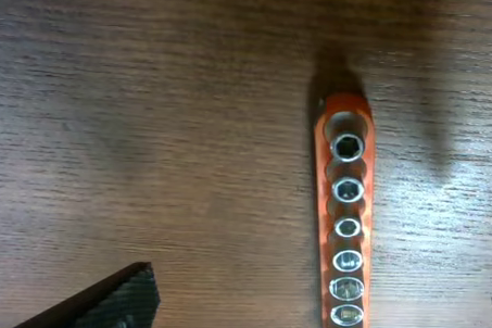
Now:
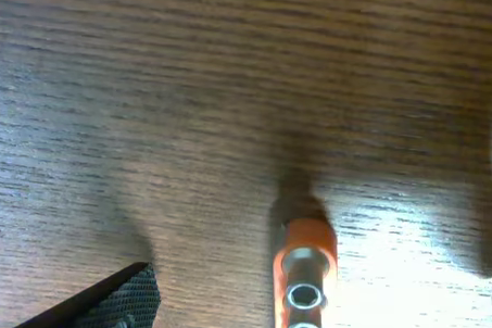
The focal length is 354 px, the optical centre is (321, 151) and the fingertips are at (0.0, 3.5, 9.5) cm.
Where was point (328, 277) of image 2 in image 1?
[367, 139]
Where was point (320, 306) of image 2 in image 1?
[362, 159]
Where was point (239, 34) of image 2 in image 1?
out of view
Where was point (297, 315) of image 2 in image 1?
[340, 169]
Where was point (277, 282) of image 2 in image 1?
[319, 153]
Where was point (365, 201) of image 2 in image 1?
[399, 72]
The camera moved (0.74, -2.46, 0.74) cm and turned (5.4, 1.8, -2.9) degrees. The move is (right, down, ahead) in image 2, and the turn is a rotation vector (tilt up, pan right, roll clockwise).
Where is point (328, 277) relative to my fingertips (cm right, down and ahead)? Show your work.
Same point in image 1: (367, 139)
Lens distortion: small
Corrected for the turn = (367, 139) rotated by (-5.4, -1.8, 2.9) degrees = (355, 174)
Shift in y = 174 - 277 = -103 px
Pixels from centre = 174 - 151 = 23 px
Depth = (focal length * move down - pixels from centre * move ahead) / shift = (354 * (-2.46) - 23 * 0.74) / (-103) = (-870.84 - 17.02) / (-103) = -887.86 / (-103) = 8.6 cm
Right of the camera = (x - centre x) * depth / focal length = (328 - 321) * 8.6 / 354 = 0.2 cm
Down from the camera = (y - centre y) * depth / focal length = (277 - 151) * 8.6 / 354 = 3.1 cm
Offset = (right, down, depth) - fingertips = (0.2, 3.1, 8.6) - (0.0, 3.5, 9.5) = (0.2, -0.4, -0.9) cm
Would closing now pinch that exact spot? yes
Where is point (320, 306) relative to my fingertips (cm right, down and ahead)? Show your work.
Same point in image 1: (362, 159)
Lens distortion: small
Corrected for the turn = (362, 159) rotated by (-5.4, -1.8, 2.9) degrees = (350, 194)
Shift in y = 194 - 306 = -112 px
Pixels from centre = 194 - 151 = 43 px
Depth = (focal length * move down - pixels from centre * move ahead) / shift = (354 * (-2.46) - 43 * 0.74) / (-112) = (-870.84 - 31.82) / (-112) = -902.66 / (-112) = 8.1 cm
Right of the camera = (x - centre x) * depth / focal length = (320 - 321) * 8.1 / 354 = 0.0 cm
Down from the camera = (y - centre y) * depth / focal length = (306 - 151) * 8.1 / 354 = 3.5 cm
Offset = (right, down, depth) - fingertips = (0.0, 3.5, 8.1) - (0.0, 3.5, 9.5) = (0.0, 0.0, -1.4) cm
Would closing now pinch that exact spot? yes
